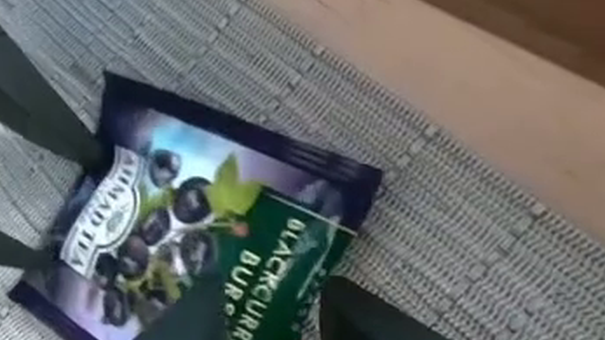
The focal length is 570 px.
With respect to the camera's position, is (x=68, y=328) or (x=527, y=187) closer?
(x=527, y=187)

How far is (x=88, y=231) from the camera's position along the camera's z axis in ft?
0.447

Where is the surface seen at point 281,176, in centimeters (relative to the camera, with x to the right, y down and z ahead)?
(-0.5, 0.2, 12.3)

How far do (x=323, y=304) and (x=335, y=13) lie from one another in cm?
6.6

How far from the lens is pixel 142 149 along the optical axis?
13.5 centimetres

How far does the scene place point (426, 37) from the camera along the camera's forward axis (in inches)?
4.87

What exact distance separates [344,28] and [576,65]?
0.046 meters

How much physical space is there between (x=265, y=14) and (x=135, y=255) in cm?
6.5

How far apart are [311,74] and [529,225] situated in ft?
0.180

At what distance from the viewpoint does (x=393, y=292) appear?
0.116 metres

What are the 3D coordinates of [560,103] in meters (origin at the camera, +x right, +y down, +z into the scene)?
(0.048, -0.012, 0.113)

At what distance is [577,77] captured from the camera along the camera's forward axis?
4.46 inches

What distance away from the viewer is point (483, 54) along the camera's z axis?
11.9 cm

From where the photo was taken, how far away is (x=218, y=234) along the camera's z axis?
0.406 feet

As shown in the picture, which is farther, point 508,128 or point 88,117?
point 88,117

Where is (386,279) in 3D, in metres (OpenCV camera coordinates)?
(0.017, 0.022, 0.117)

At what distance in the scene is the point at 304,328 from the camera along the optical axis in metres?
0.117

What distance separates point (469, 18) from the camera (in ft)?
0.396

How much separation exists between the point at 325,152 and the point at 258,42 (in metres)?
0.034

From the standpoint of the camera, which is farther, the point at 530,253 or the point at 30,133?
the point at 30,133

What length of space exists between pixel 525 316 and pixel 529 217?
18 mm
